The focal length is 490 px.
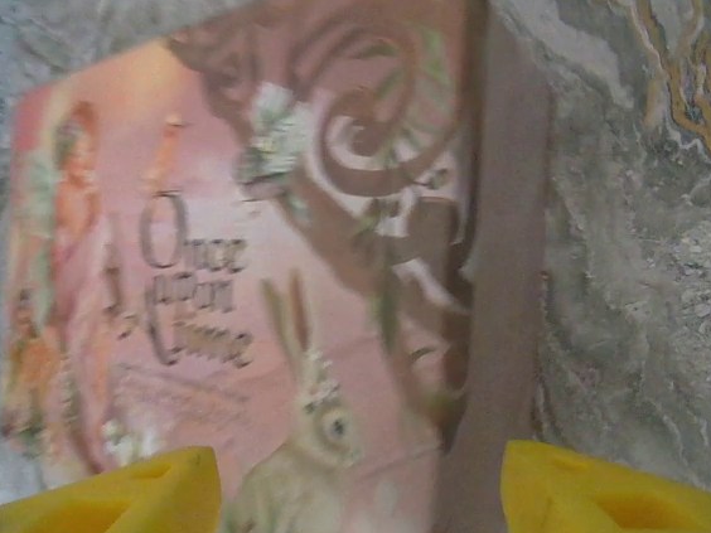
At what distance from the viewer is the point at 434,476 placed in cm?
10.9

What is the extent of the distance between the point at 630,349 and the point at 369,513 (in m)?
0.103

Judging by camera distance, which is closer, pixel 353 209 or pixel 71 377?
pixel 353 209

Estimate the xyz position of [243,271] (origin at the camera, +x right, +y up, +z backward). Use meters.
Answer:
(-0.033, -0.002, -0.146)

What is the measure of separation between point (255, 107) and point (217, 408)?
0.092 meters

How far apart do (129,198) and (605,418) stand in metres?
0.188

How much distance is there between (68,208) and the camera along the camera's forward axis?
0.689 feet

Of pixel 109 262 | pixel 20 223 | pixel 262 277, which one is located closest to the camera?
pixel 262 277

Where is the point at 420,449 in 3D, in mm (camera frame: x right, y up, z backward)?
(15, -42, -111)

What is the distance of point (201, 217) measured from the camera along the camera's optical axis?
0.523 feet

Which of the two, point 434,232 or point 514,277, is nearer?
point 434,232

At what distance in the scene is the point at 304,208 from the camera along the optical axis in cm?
13.3

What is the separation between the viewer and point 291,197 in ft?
0.445

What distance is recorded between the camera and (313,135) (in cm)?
13.2

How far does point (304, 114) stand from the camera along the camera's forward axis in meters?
0.134

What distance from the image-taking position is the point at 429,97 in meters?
0.112

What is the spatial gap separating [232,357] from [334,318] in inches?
1.64

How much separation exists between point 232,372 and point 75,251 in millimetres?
107

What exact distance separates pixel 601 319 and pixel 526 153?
64 millimetres

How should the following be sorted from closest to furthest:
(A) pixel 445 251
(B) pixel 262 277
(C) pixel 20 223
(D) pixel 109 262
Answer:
(A) pixel 445 251
(B) pixel 262 277
(D) pixel 109 262
(C) pixel 20 223

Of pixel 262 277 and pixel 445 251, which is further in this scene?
pixel 262 277

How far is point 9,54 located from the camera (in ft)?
1.726

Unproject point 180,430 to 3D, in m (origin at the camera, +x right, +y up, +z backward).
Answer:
(-0.059, -0.055, -0.163)
